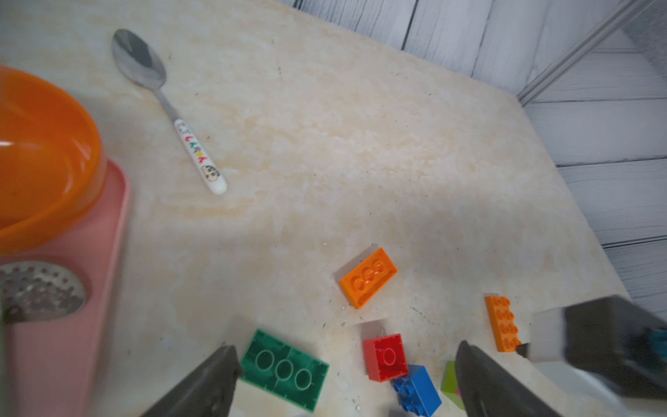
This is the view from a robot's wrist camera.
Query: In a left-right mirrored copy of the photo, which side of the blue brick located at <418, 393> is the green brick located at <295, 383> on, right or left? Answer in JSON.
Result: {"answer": "right"}
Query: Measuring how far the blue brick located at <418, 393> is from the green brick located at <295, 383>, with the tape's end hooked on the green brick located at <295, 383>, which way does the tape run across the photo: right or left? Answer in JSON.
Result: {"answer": "right"}
